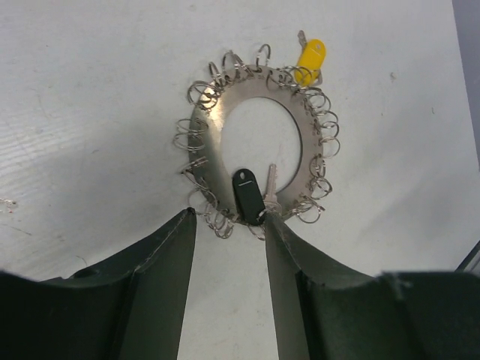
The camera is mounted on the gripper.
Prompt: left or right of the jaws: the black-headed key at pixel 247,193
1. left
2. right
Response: 2.

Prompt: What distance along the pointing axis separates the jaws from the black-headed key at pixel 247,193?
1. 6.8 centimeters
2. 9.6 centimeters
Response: 1.

